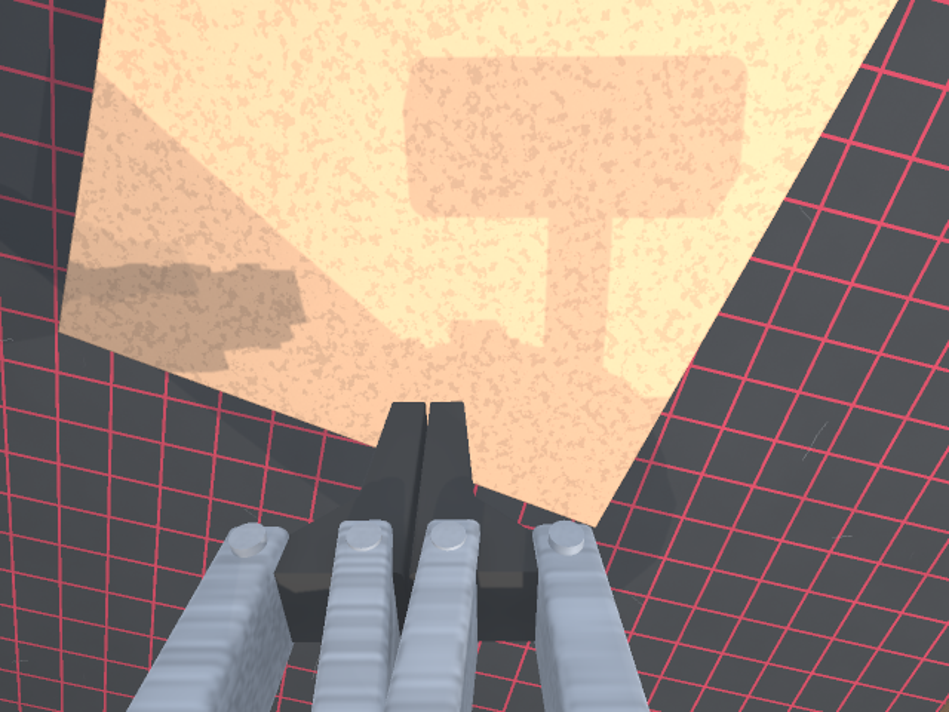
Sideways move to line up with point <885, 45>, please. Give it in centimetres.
That's 15.5 cm right.
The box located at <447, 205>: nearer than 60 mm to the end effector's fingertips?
no
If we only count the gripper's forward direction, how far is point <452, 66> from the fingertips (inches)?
Looks like 3.2 in.
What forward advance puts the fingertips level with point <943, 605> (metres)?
Approximately 0.111 m.
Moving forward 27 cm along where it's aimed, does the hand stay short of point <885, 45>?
no
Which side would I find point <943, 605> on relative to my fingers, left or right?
Right, as far as I can tell.
